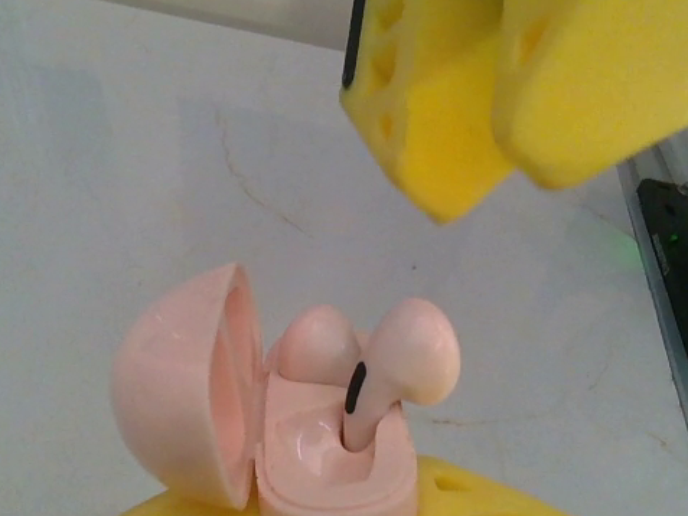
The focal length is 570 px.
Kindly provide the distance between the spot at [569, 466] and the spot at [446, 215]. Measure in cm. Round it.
Roughly 20 cm.

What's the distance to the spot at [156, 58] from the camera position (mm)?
Maybe 530 mm.

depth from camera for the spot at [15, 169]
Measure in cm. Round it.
I'd say 37 cm.

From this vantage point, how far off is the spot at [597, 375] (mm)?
Close to 297 mm.

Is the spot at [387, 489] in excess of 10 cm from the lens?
No

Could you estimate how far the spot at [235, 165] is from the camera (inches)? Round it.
Estimated at 16 in.

